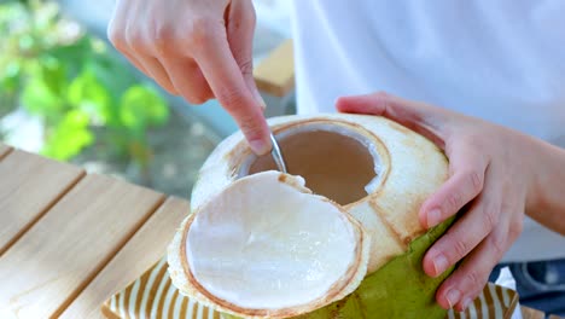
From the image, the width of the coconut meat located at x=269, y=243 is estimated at 9.4cm.
